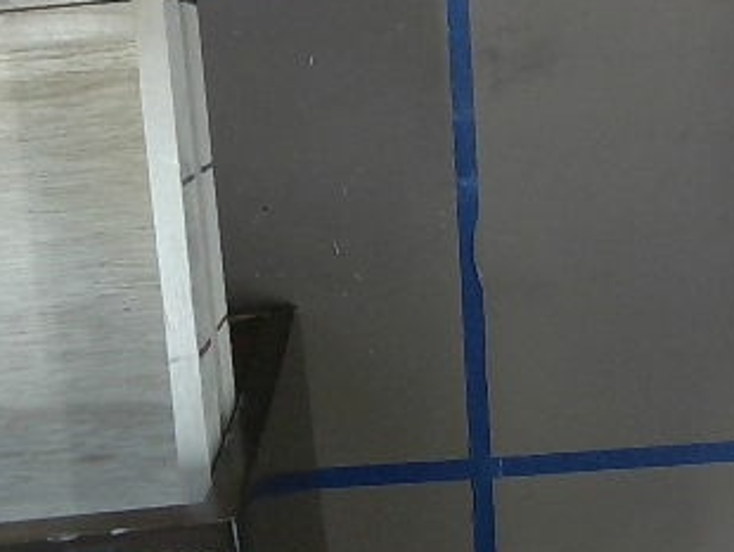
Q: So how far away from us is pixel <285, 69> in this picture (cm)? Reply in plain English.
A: Relative to the camera, pixel <285, 69> sits at a depth of 47.9 cm.
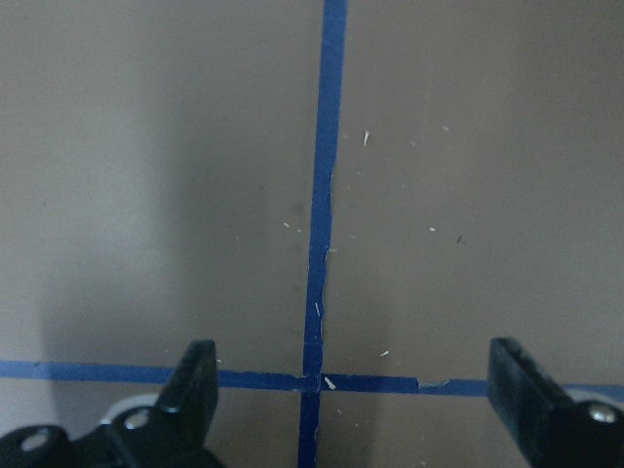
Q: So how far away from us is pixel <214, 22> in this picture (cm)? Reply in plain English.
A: Relative to the camera, pixel <214, 22> sits at a depth of 19.4 cm.
